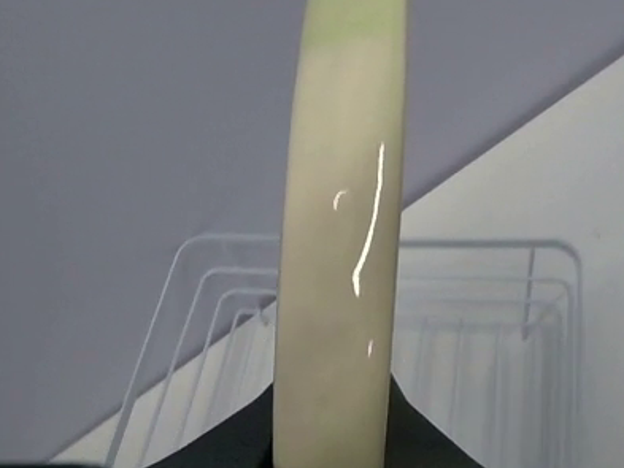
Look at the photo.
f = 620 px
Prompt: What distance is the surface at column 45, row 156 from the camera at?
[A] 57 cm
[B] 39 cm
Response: B

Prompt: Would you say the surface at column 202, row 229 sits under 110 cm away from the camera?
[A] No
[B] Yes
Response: B

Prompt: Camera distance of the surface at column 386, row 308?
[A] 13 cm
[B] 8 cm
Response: B

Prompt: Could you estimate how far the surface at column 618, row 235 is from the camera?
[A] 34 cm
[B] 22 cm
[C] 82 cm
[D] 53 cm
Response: D

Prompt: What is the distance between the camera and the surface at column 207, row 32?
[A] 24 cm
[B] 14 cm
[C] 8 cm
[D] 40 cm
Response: D

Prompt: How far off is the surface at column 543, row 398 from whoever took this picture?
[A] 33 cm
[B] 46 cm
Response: B

